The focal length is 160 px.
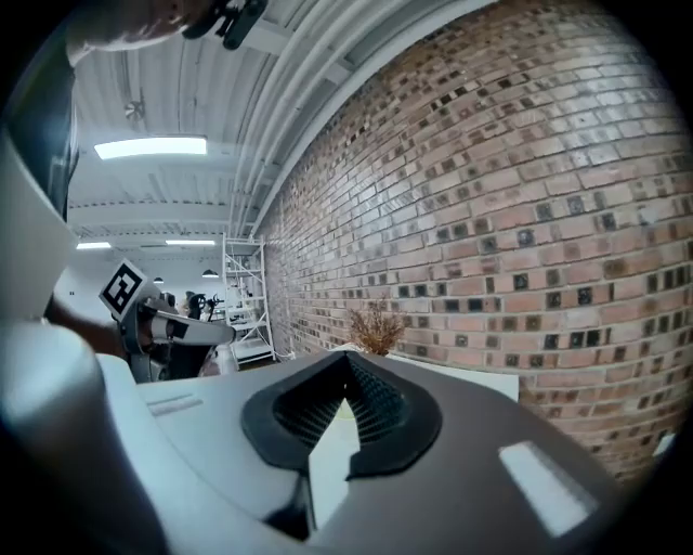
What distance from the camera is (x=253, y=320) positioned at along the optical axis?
2540 millimetres

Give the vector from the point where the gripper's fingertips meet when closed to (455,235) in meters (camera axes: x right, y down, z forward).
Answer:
(0.360, -0.179, 0.370)

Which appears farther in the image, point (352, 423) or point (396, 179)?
point (396, 179)

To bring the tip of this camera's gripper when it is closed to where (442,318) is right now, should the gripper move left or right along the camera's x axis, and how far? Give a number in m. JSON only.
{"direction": "right", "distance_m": 0.339}

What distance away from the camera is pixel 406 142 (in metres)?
0.568

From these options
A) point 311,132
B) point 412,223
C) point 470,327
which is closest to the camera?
point 470,327

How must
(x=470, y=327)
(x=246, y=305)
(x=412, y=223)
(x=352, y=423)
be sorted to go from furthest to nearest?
(x=246, y=305) → (x=412, y=223) → (x=470, y=327) → (x=352, y=423)

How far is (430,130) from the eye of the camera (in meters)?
0.482

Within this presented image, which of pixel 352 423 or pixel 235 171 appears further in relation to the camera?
pixel 235 171

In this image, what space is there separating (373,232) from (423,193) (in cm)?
28.3

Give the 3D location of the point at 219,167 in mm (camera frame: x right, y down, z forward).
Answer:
(-1715, -1415, 1610)

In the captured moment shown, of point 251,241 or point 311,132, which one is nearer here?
point 311,132

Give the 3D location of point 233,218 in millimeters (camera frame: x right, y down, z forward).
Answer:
(-2199, -1061, 2670)

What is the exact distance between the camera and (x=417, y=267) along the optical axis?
59.1 centimetres

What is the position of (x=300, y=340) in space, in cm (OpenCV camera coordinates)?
(-45.2, 63.6, 145.3)

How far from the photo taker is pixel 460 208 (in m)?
0.453

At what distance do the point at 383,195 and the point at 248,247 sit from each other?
7.955 feet

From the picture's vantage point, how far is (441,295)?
0.524 meters

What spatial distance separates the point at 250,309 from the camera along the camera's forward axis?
268.7cm

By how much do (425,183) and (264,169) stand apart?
185.4cm

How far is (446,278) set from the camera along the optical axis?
0.508m

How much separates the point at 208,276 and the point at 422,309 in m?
5.801

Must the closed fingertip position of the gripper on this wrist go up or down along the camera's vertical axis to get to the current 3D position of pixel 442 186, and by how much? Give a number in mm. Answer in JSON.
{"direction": "up", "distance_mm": 358}

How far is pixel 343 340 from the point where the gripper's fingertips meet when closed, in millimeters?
915

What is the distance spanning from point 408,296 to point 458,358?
11.54 inches

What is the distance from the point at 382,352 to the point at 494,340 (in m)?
0.360

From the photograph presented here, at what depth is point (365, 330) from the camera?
52.5 cm
